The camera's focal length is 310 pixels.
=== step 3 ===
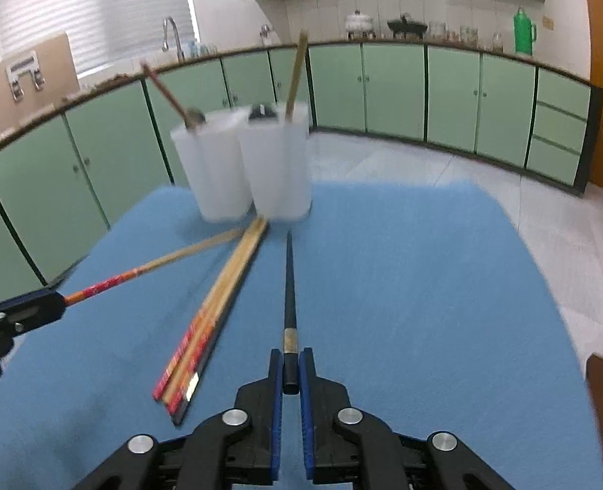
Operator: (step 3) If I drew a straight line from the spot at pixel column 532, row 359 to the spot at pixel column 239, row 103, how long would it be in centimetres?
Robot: about 191.6 cm
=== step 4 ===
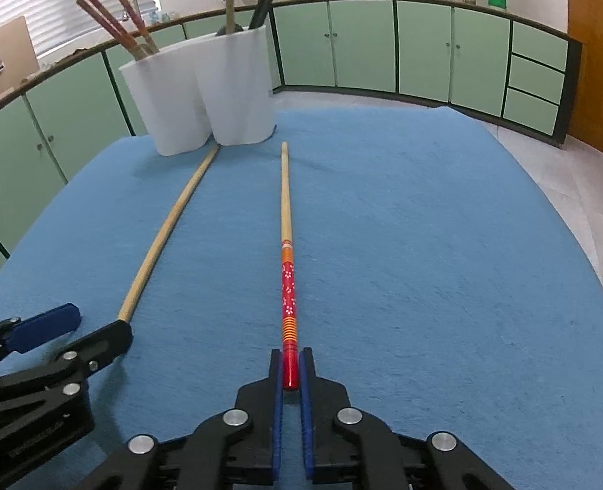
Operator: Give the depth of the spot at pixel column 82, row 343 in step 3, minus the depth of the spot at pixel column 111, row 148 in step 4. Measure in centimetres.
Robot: -17.6 cm
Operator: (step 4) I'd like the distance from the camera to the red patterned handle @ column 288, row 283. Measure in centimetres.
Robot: about 15.7 cm
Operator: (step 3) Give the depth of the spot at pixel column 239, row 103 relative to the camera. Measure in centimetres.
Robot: about 173.1 cm
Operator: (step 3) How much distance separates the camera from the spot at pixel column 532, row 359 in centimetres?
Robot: about 17.2 cm
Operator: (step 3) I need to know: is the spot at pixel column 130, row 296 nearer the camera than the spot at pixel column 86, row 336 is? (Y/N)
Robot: N
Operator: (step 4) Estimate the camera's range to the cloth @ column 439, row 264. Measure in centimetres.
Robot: about 16.2 cm
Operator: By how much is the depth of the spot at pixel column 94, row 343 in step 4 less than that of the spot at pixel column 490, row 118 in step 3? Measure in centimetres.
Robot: 143.6 cm
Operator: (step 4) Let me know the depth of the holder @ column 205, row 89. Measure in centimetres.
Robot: about 26.2 cm
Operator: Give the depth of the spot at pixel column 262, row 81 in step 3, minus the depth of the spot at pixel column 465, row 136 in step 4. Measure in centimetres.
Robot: 154.3 cm
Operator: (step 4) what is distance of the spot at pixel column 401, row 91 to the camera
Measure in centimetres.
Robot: about 184.5 cm
